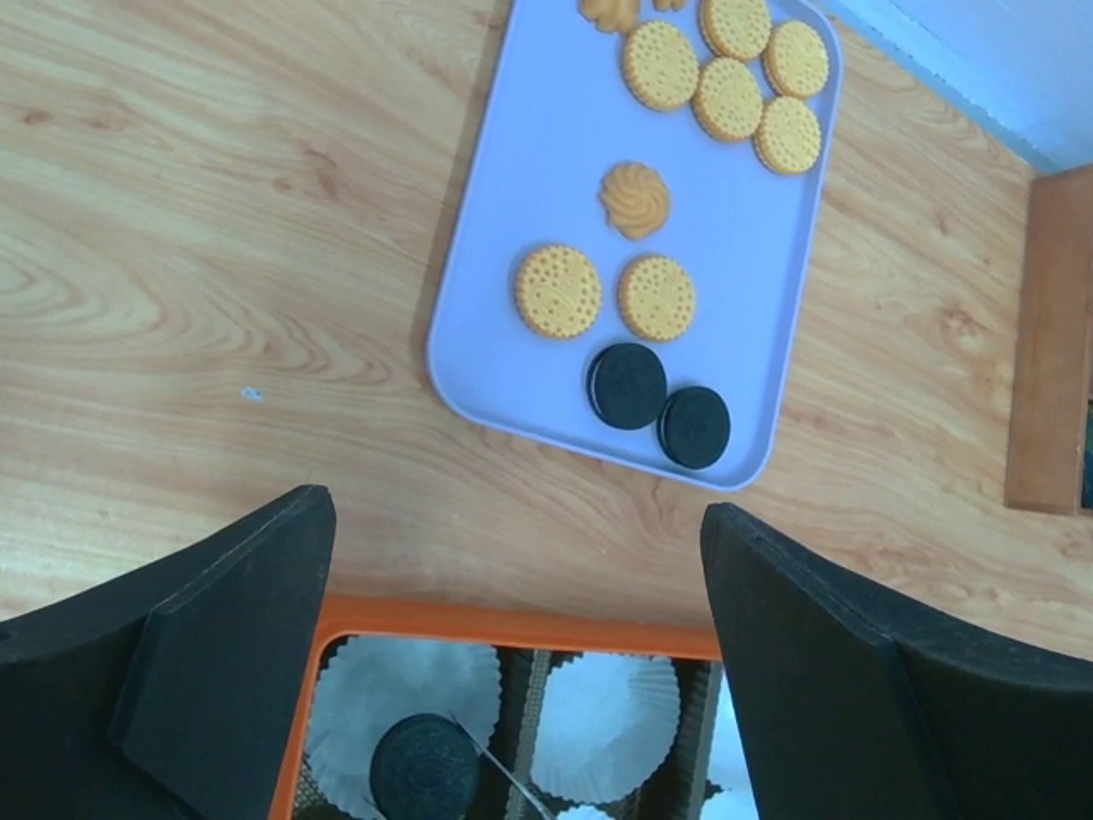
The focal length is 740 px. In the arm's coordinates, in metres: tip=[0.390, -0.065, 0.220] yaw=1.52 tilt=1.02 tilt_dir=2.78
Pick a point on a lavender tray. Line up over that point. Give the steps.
Lavender tray: pixel (567, 127)
Going straight down, the gripper lands at: (313, 484)
Error right in the image ≈ 0.123 m
Error up in the image ≈ 0.191 m
Image right, in the arm's axes = (cos(yaw), sin(yaw)) = (cos(1.52), sin(1.52)) = (0.051, 0.999)
Image up, in the arm's axes = (-sin(yaw), cos(yaw)) = (-0.999, 0.051)
Move = error right × image right + error up × image up = 0.123 × (0.051, 0.999) + 0.191 × (-0.999, 0.051) = (-0.185, 0.133) m
Target = tip + move = (0.390, -0.065) + (-0.185, 0.133) = (0.205, 0.068) m
Distance to move = √((-0.185)² + 0.133²) = 0.228 m
Lined up before the move (within 0.02 m)? 0.228 ≥ 0.02, so no
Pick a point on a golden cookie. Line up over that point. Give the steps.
Golden cookie: pixel (658, 294)
Going straight down, the gripper lands at: (313, 484)
Error right in the image ≈ 0.177 m
Error up in the image ≈ 0.105 m
Image right, in the arm's axes = (cos(yaw), sin(yaw)) = (cos(1.52), sin(1.52)) = (0.051, 0.999)
Image up, in the arm's axes = (-sin(yaw), cos(yaw)) = (-0.999, 0.051)
Move = error right × image right + error up × image up = 0.177 × (0.051, 0.999) + 0.105 × (-0.999, 0.051) = (-0.096, 0.182) m
Target = tip + move = (0.390, -0.065) + (-0.096, 0.182) = (0.294, 0.117) m
Distance to move = √((-0.096)² + 0.182²) = 0.206 m
Lined up before the move (within 0.02 m)? 0.206 ≥ 0.02, so no
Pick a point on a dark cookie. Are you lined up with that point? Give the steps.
Dark cookie: pixel (629, 376)
Going straight down, the gripper lands at: (313, 484)
Error right in the image ≈ 0.159 m
Error up in the image ≈ 0.059 m
Image right, in the arm's axes = (cos(yaw), sin(yaw)) = (cos(1.52), sin(1.52)) = (0.051, 0.999)
Image up, in the arm's axes = (-sin(yaw), cos(yaw)) = (-0.999, 0.051)
Move = error right × image right + error up × image up = 0.159 × (0.051, 0.999) + 0.059 × (-0.999, 0.051) = (-0.051, 0.162) m
Target = tip + move = (0.390, -0.065) + (-0.051, 0.162) = (0.339, 0.097) m
Distance to move = √((-0.051)² + 0.162²) = 0.170 m
Lined up (within 0.02 m)? 0.170 ≥ 0.02, so no
